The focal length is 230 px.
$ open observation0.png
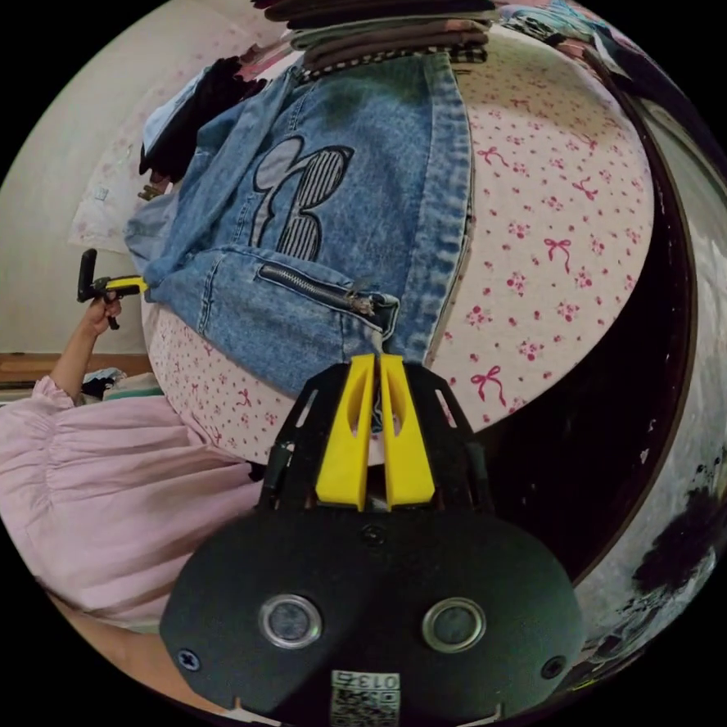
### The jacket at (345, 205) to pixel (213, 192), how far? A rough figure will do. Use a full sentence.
The distance separating the jacket at (345, 205) and pixel (213, 192) is roughly 14 inches.

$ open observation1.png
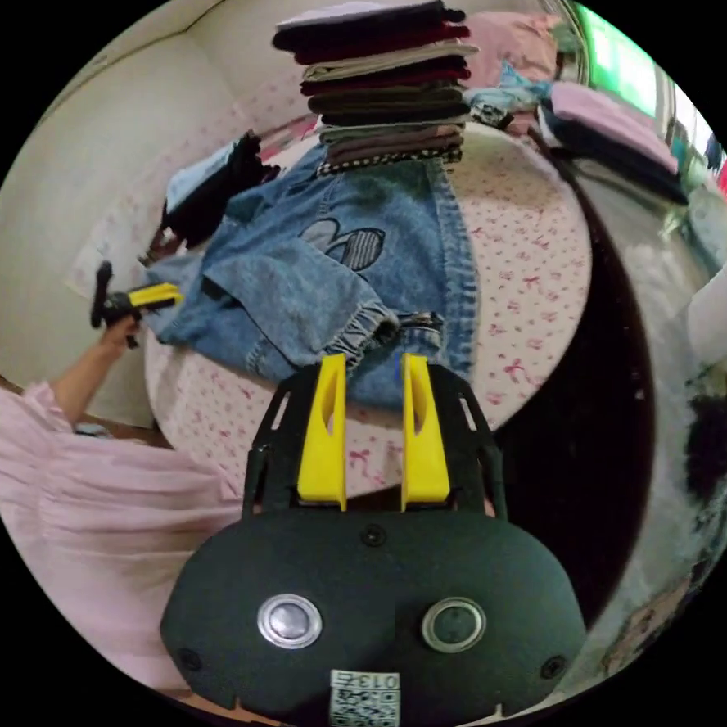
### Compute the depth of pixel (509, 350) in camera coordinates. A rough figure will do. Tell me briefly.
The camera is separated from pixel (509, 350) by 10 inches.

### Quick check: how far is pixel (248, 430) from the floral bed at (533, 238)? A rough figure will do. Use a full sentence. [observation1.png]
A straight line from pixel (248, 430) to the floral bed at (533, 238) would be 22 inches long.

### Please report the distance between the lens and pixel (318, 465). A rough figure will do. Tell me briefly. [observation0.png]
The distance between the lens and pixel (318, 465) is 3 inches.

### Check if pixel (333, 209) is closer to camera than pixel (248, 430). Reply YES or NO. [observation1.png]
NO

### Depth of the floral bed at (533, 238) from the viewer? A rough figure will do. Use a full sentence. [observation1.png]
Relative to the camera, the floral bed at (533, 238) sits at a depth of 11 inches.

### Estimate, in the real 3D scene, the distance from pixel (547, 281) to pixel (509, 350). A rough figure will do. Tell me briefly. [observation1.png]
Going straight from pixel (547, 281) to pixel (509, 350) covers 5 inches.

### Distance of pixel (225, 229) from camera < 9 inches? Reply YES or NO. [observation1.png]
NO

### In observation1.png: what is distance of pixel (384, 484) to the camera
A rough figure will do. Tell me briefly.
Pixel (384, 484) appears at a camera distance of 10 inches.

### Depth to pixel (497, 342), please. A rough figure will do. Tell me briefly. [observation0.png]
The camera sees pixel (497, 342) at a depth of 7 inches.

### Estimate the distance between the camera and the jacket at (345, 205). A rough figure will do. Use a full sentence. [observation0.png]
Looking through the camera, the jacket at (345, 205) is about 8 inches away.

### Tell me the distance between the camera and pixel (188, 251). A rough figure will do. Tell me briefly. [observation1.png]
The camera sees pixel (188, 251) at a depth of 28 inches.

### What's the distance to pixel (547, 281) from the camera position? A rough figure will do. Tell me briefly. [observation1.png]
In camera coordinates, pixel (547, 281) has a depth of 10 inches.

